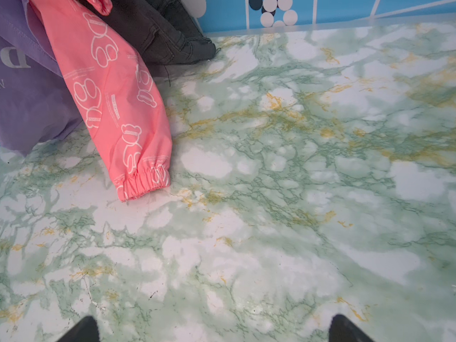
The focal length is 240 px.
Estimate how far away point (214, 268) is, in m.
0.272
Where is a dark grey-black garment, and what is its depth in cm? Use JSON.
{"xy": [149, 17], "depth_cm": 35.8}
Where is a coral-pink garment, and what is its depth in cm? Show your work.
Pixel: (109, 81)
Edge pixels: (73, 95), (143, 63)
Size in the image = sqrt((143 - 73)^2 + (95 - 63)^2) = 77 px
Real size: about 10.0 cm
Distance from the camera = focal length * real size / size in the image = 240 * 10.0 / 77 = 31.2 cm
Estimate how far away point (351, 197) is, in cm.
25.4
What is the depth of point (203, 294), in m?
0.264
